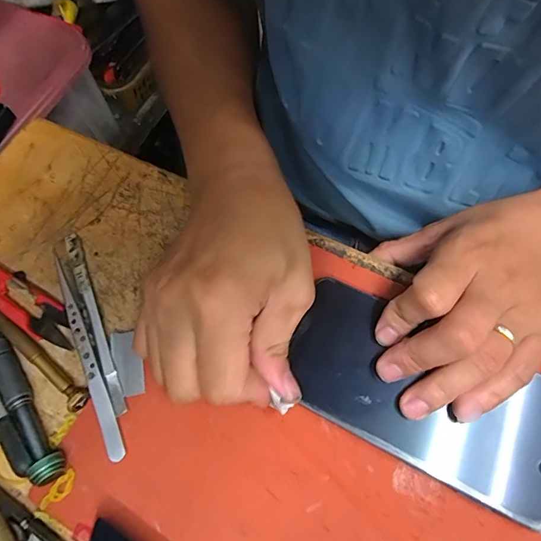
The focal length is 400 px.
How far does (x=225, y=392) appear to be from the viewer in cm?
19.2

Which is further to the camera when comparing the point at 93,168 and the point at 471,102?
the point at 93,168

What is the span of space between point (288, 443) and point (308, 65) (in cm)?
22.9

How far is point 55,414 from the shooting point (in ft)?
0.82

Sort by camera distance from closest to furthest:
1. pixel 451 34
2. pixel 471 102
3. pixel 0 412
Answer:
pixel 451 34, pixel 0 412, pixel 471 102

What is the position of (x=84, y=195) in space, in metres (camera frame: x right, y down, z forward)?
(-0.140, -0.057, 0.303)

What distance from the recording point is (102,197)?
0.985 ft

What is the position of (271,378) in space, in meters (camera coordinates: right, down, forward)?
(0.001, 0.056, 0.220)

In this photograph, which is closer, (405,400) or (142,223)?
(405,400)

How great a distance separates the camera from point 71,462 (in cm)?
23.6

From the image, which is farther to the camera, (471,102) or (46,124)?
(46,124)

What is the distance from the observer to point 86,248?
0.29 metres

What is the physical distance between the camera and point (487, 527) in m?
0.22

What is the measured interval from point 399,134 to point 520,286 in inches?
5.46

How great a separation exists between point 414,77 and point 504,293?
0.15 metres

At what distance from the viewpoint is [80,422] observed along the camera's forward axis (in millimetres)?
245

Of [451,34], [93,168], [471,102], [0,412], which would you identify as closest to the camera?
[451,34]

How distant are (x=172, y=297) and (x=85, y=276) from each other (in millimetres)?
115

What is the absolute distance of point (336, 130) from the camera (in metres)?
0.28

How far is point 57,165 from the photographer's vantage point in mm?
310

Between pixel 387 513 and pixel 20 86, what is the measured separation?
0.46m

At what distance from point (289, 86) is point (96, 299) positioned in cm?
20.2

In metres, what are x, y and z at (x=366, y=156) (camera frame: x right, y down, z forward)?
(0.075, -0.091, 0.310)
